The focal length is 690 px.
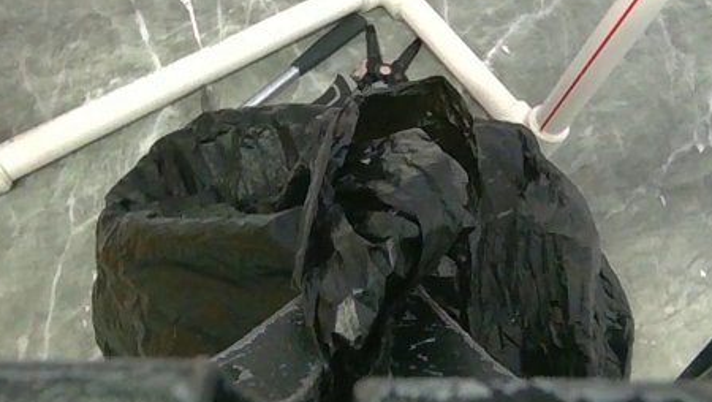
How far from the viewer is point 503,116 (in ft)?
1.77

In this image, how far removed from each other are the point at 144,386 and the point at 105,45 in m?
0.55

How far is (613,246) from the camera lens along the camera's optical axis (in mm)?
531

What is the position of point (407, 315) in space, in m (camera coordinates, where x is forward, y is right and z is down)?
(0.097, 0.007, 0.016)

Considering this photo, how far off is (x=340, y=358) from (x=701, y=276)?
0.53 meters

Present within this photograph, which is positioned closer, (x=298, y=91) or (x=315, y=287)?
(x=315, y=287)

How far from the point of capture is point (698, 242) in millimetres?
545

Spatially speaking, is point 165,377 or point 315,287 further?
point 315,287

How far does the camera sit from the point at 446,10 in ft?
1.99

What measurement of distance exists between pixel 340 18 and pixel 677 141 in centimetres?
31.5

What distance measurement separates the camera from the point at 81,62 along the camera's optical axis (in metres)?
0.53

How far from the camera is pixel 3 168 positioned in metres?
0.46

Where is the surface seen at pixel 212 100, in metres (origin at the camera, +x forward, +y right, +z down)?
(0.523, -0.107, -0.077)

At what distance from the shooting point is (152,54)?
53.7cm

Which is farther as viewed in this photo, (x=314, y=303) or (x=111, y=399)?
(x=314, y=303)

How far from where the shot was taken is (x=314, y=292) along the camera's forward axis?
106mm

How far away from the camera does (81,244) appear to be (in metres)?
0.47

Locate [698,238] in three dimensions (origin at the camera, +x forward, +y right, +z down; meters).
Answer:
(0.547, 0.284, 0.031)

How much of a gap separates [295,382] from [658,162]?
1.865 ft

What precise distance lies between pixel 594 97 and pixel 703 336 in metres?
0.22

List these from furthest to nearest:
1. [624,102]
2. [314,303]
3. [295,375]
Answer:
1. [624,102]
2. [314,303]
3. [295,375]

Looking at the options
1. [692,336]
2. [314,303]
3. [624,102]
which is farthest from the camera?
[624,102]

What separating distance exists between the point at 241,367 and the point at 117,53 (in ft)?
1.65
